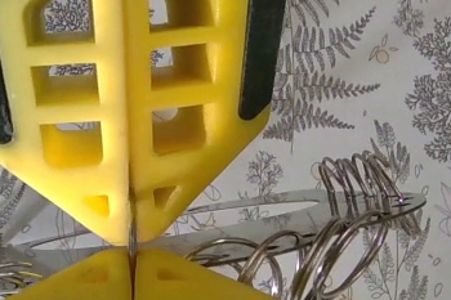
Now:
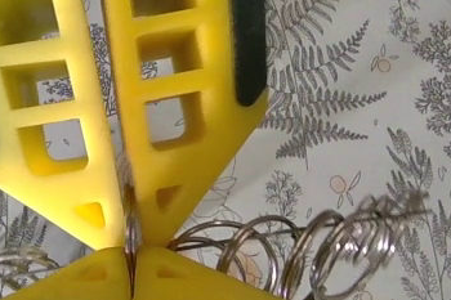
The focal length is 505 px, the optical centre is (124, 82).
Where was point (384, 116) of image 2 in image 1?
[374, 108]
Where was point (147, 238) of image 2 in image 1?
moved
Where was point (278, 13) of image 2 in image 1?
out of view
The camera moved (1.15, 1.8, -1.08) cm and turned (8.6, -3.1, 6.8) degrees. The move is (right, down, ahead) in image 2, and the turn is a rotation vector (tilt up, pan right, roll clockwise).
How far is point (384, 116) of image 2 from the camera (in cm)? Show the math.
Same point in image 1: (374, 108)
Lens distortion: small
Without the rotation = (374, 108) rotated by (-8.6, 3.1, -6.8) degrees = (419, 154)
Disparity in y = 154 - 116 = 38 px
Pixels from centre = 154 - 82 = 72 px
Depth = (focal length * move down - pixels from centre * move ahead) / disparity = (505 * 1.8 - 72 * (-1.08)) / 38 = (909 - (-77.76)) / 38 = 986.76 / 38 = 26.0 cm
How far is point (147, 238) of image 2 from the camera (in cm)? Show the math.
Same point in image 1: it moved, so can't triangulate
Depth: about 9.2 cm
